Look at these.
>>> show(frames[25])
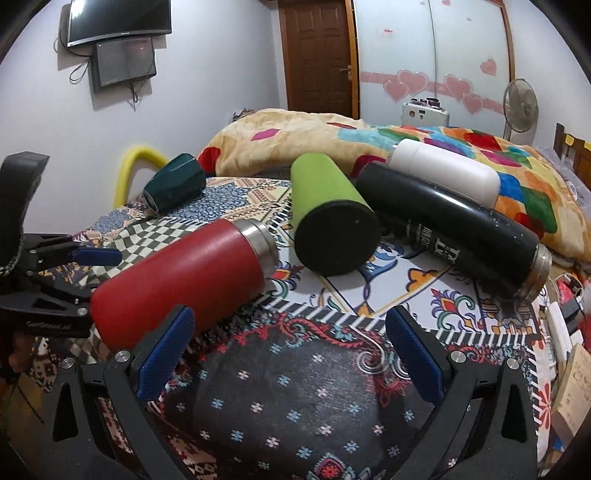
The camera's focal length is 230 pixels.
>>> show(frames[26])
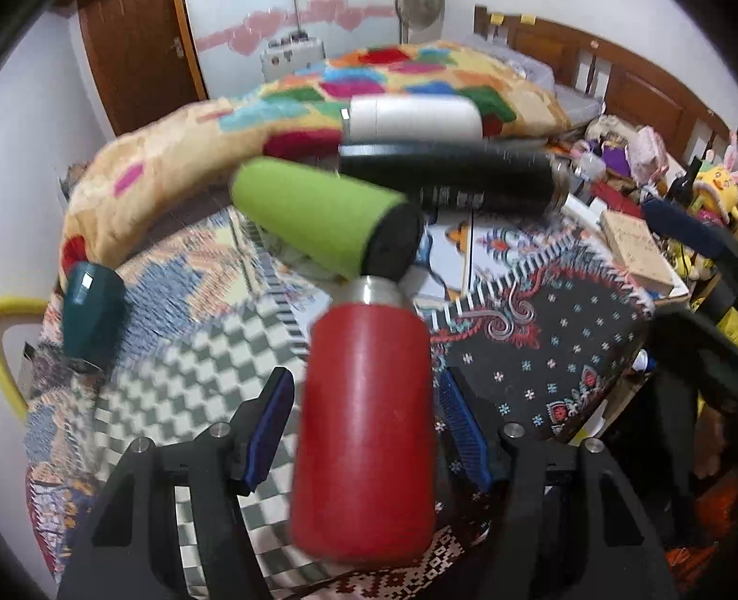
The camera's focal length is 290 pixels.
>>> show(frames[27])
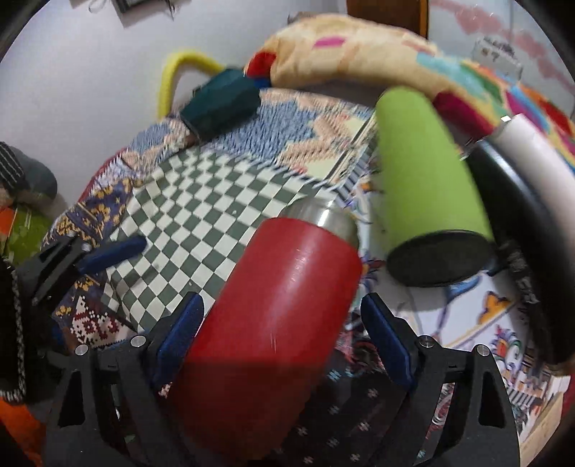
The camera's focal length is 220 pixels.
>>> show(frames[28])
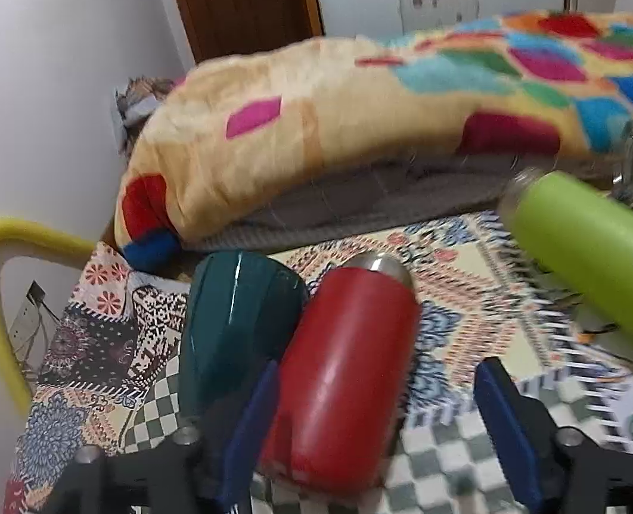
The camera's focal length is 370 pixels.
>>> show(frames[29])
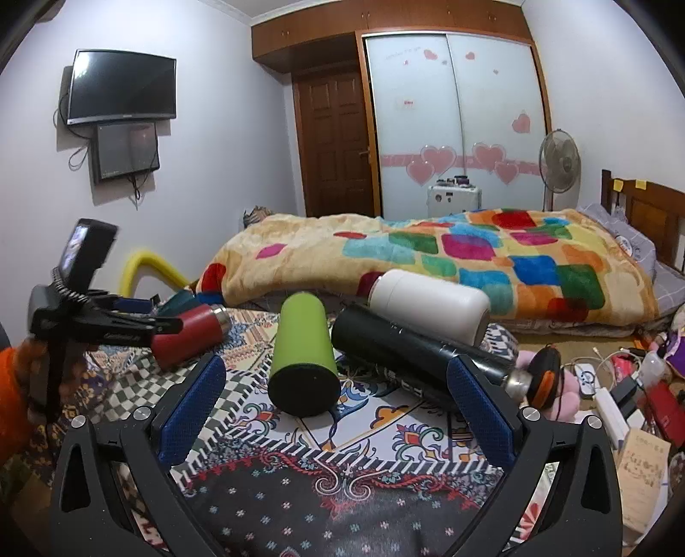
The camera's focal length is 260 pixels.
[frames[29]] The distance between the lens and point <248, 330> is 39.3 cm.
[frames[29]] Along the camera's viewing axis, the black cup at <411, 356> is 21.8 cm out.
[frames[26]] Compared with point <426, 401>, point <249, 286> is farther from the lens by 11.6 cm.
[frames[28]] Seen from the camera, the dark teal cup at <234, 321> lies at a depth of 17.5 cm.
